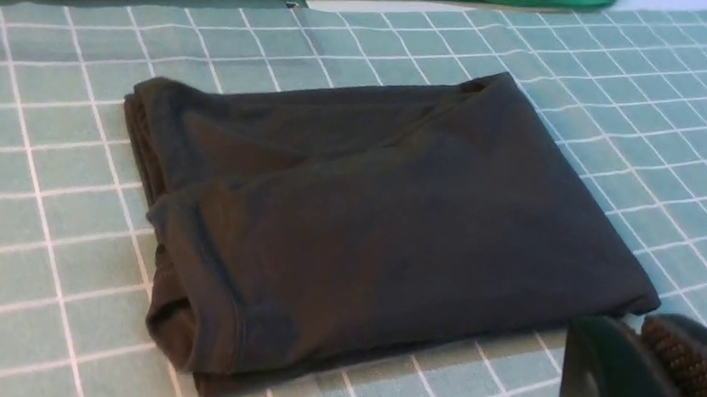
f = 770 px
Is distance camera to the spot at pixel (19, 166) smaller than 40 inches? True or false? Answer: true
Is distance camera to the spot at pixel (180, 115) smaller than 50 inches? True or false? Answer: true
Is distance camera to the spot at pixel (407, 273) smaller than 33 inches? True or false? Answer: true
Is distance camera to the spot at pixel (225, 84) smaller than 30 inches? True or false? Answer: true
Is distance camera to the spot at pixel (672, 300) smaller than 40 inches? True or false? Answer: true
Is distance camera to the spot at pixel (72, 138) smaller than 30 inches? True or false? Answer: true
